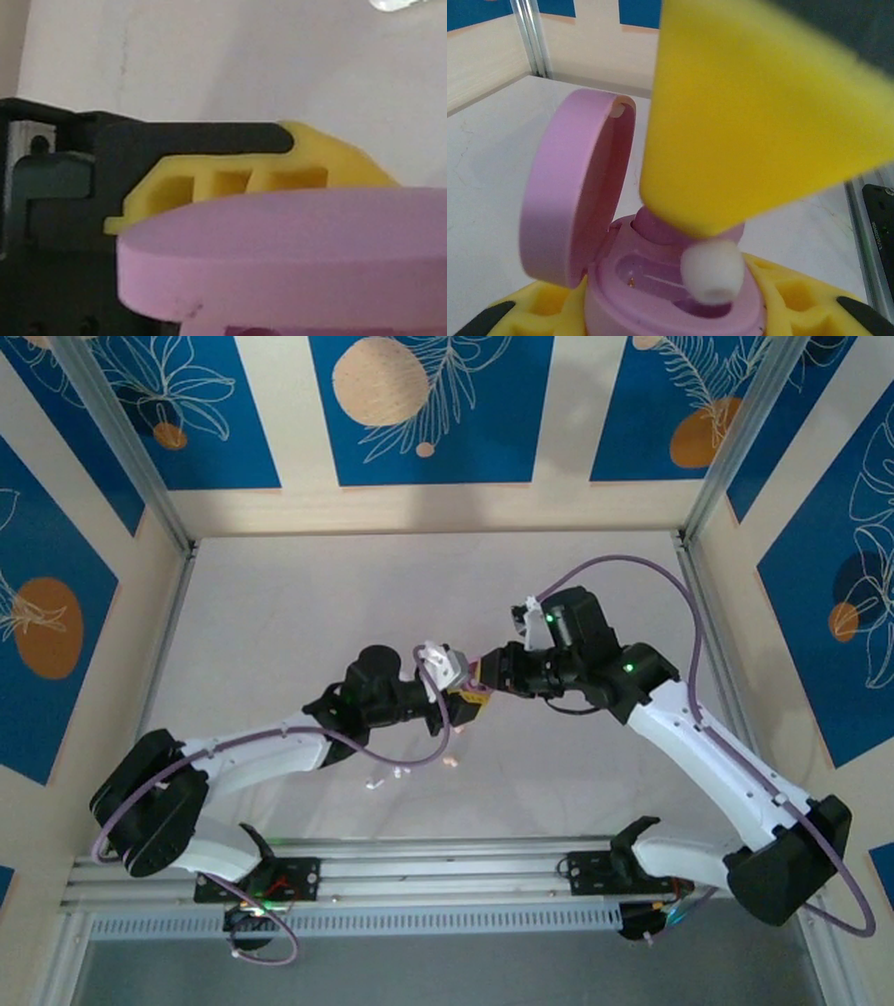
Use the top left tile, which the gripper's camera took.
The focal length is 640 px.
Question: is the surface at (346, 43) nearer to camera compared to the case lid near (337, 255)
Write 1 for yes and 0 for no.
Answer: 0

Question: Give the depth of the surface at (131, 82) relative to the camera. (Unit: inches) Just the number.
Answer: 21.5

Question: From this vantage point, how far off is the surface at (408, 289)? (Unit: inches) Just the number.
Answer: 2.6

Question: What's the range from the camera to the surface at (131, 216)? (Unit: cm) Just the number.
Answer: 12.4

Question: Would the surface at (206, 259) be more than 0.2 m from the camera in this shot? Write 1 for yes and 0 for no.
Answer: 0

